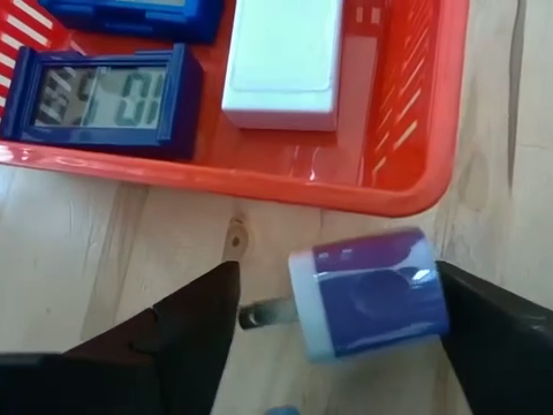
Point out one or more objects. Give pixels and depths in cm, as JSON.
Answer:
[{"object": "white block", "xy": [285, 58], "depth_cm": 11.3}]

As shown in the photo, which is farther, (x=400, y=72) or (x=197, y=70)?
(x=197, y=70)

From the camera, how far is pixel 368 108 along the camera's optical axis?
12.2cm

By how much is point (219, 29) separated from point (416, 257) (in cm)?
10.7

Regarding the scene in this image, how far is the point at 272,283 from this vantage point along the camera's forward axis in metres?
0.119

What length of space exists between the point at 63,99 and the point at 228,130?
0.183 ft

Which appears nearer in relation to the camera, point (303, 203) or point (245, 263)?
point (303, 203)

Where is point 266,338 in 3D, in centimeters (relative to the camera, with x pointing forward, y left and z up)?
(11.6, 0.3, -4.1)

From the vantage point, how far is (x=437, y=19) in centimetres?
6.8

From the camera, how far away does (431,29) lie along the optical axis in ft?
0.237

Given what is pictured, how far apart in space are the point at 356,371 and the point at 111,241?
0.092 m

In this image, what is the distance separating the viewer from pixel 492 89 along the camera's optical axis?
116mm

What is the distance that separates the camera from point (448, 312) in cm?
9.0

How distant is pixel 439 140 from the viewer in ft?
0.205

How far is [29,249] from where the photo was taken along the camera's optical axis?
13.9 cm

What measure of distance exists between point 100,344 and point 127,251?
0.073 meters

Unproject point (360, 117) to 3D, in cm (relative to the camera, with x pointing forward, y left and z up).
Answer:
(12.2, -2.8, 3.0)

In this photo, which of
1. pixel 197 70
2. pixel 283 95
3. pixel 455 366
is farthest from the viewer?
pixel 197 70
